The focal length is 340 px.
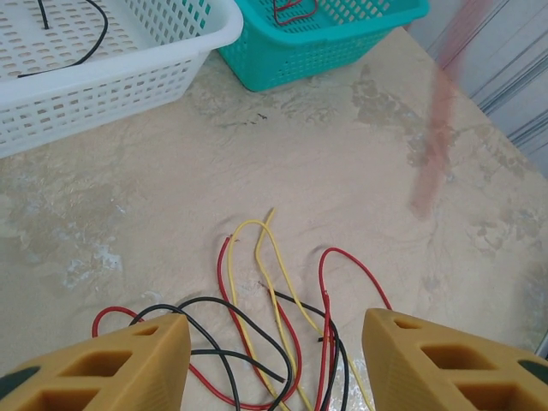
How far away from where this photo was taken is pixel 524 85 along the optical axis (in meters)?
0.533

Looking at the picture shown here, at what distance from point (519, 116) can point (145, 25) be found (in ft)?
1.933

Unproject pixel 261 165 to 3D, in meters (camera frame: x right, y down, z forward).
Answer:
(-0.009, -0.039, 0.346)

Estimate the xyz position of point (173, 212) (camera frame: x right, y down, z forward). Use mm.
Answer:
(-85, 8, 293)

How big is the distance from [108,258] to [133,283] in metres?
0.028

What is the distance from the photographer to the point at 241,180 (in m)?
0.330

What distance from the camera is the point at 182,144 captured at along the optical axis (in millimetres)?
327

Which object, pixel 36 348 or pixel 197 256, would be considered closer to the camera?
pixel 36 348

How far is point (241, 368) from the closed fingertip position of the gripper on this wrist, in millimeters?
188

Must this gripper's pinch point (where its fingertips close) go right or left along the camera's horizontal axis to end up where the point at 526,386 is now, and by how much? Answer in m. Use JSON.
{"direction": "right", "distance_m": 0.041}

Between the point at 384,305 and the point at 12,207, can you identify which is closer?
the point at 12,207

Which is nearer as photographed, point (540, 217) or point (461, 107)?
point (540, 217)

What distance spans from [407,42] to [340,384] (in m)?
0.532

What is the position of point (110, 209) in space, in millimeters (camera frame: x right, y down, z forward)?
(-134, 5, 277)

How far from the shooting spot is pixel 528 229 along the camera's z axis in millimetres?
437

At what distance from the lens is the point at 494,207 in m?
0.434

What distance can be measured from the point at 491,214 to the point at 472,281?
0.111 m

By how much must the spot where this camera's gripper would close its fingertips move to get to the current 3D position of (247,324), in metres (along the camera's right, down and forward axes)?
(-0.020, 0.065, 0.177)

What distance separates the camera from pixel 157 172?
1.001 ft

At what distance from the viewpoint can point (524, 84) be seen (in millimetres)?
533

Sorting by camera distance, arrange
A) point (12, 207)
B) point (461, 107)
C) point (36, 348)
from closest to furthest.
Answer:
point (36, 348) → point (12, 207) → point (461, 107)

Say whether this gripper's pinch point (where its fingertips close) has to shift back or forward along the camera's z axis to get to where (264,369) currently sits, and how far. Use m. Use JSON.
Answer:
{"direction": "forward", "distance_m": 0.152}

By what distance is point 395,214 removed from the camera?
0.374m

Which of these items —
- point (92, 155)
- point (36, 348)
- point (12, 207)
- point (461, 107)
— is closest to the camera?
point (36, 348)

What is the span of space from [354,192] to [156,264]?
22.0 cm

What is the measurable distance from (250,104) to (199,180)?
0.118m

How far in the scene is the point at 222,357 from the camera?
24.6 centimetres
